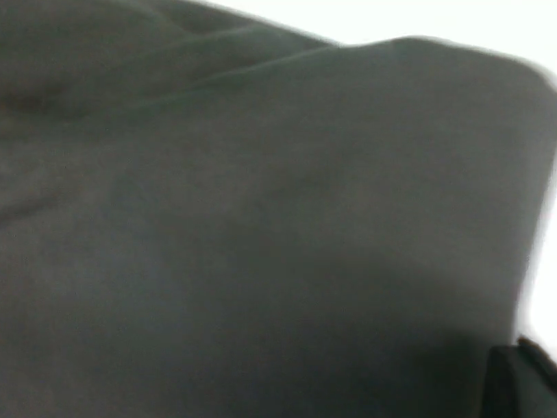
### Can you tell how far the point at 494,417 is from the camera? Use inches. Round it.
4

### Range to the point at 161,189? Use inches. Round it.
7

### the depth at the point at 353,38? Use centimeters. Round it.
18

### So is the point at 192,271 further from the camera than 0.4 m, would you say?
No

